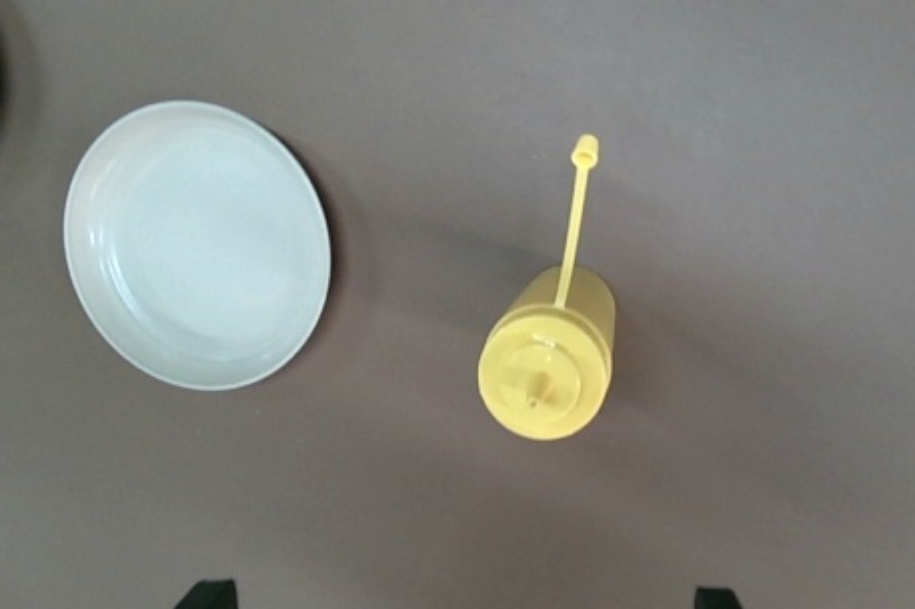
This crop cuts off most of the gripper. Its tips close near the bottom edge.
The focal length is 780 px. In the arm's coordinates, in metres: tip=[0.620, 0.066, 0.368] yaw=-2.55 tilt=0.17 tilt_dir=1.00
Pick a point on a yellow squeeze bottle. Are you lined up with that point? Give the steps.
Yellow squeeze bottle: pixel (547, 351)
Where the gripper would land: (560, 378)
Gap right in the image ≈ -0.005 m
Gap up in the image ≈ 0.012 m
Image right, in the arm's axes = (cos(yaw), sin(yaw)) = (cos(-2.55), sin(-2.55)) = (-0.830, -0.558)
Image up, in the arm's axes = (-sin(yaw), cos(yaw)) = (0.558, -0.830)
Move = gap right × image right + gap up × image up = -0.005 × (-0.830, -0.558) + 0.012 × (0.558, -0.830) = (0.011, -0.007) m
New position = tip + move = (0.620, 0.066) + (0.011, -0.007) = (0.631, 0.059) m
Length of the move = √(0.011² + (-0.007)²) = 0.013 m
Lined up (within 0.02 m)? 0.013 < 0.02, so yes
